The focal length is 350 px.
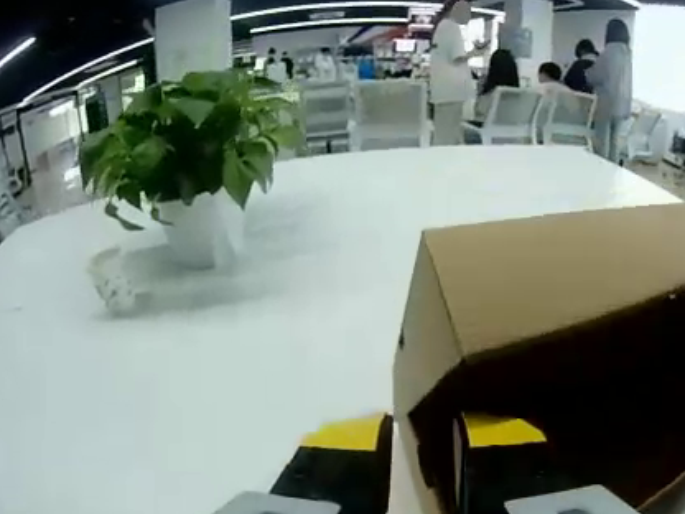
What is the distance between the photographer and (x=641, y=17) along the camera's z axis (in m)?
2.91

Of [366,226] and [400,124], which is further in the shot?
[400,124]

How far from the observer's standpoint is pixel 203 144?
42.0 centimetres

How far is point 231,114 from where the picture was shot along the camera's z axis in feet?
1.51

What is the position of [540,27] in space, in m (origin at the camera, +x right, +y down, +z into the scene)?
(3.261, -4.167, 4.452)

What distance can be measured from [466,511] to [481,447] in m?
0.02

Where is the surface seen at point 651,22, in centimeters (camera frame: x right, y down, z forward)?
(441.4, -374.5, 277.5)

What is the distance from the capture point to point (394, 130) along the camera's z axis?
7.097 feet

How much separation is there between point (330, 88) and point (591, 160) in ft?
8.48

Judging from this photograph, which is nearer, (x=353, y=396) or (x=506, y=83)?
(x=353, y=396)

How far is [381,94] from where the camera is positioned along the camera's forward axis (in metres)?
2.06

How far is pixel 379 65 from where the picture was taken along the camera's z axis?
5076mm

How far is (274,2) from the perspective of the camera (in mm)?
5099

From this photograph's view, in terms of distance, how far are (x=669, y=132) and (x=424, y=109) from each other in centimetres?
353.3

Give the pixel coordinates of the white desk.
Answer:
(119, 391)

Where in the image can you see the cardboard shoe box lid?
(578, 282)

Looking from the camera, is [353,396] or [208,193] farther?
[208,193]

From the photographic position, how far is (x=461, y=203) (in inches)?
26.20

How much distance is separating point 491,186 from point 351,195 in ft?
1.05
